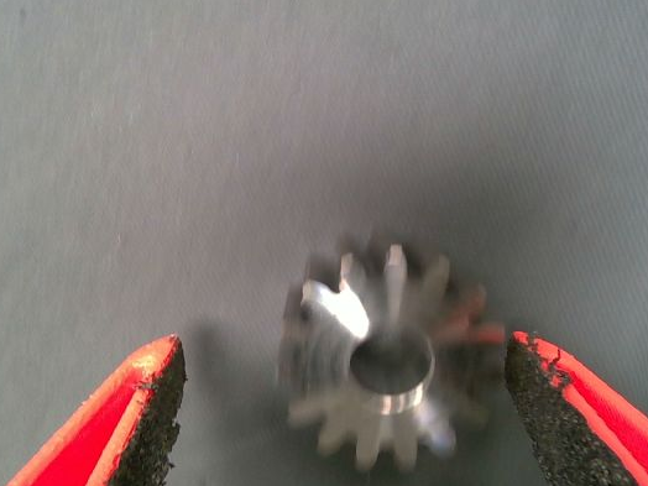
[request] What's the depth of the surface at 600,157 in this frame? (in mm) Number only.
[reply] 105
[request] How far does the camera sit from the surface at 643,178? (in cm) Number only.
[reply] 11
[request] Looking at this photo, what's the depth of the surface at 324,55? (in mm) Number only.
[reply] 101
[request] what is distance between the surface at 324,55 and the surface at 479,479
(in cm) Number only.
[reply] 11
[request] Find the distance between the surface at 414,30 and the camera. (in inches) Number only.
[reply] 4
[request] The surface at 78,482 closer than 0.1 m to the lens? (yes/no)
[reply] yes
